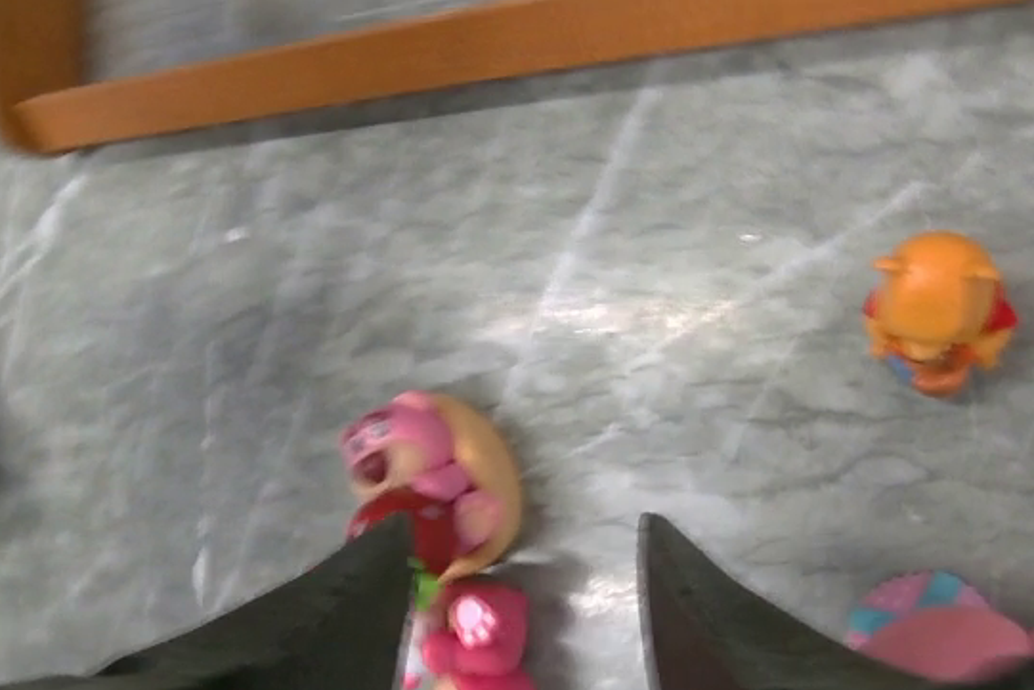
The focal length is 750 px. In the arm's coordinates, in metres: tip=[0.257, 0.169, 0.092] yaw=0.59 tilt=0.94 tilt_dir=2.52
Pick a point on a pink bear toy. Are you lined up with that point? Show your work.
Pink bear toy: at (398, 448)
Spot straight below the gripper: (662, 494)
Offset right in the picture: about -0.068 m
Offset up in the picture: about 0.015 m
Picture right, in the arm's axes = (cos(yaw), sin(yaw)) = (cos(0.59), sin(0.59)) = (0.831, 0.556)
Picture up, in the arm's axes = (-sin(yaw), cos(yaw)) = (-0.556, 0.831)
Move = offset right * picture right + offset up * picture up = -0.068 * (0.831, 0.556) + 0.015 * (-0.556, 0.831) = (-0.065, -0.025) m
New position = tip + move = (0.257, 0.169) + (-0.065, -0.025) = (0.192, 0.144) m
Distance to move = sqrt((-0.065)^2 + (-0.025)^2) = 0.070 m
Lined up (within 0.02 m)? 0.070 >= 0.02, so no
